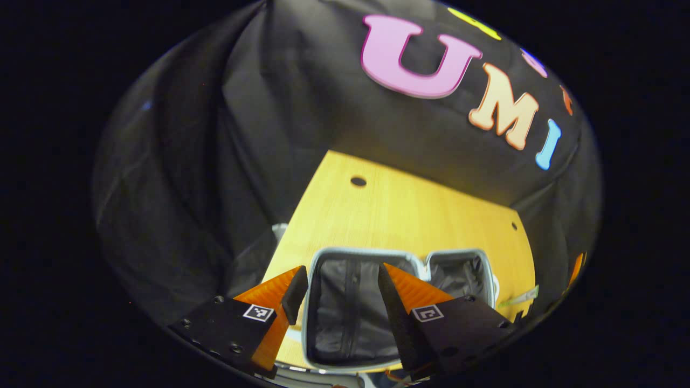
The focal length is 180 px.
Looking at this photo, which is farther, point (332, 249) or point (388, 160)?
point (388, 160)

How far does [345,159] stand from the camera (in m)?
0.621

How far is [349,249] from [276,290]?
9.03 inches

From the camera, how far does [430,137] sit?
473 mm

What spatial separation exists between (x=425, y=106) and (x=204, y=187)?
774mm

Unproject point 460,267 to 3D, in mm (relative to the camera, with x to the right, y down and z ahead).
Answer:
(316, 212, 360)

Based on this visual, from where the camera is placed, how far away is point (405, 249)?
0.406m

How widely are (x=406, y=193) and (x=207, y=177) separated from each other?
69.9cm

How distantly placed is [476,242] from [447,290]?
253mm

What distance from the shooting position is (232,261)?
724mm

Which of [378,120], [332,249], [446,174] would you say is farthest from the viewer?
[446,174]

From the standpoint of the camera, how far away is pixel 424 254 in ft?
1.320

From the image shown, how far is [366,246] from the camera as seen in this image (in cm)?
39.7

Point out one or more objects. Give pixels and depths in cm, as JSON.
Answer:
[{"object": "suitcase", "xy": [350, 312], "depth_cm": 25.0}, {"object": "table", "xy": [399, 215], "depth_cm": 48.1}]

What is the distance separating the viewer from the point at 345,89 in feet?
1.322

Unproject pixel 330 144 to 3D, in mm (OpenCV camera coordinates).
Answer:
(-52, -222, 595)

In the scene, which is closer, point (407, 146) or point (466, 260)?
point (466, 260)

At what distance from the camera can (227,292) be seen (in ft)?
2.141
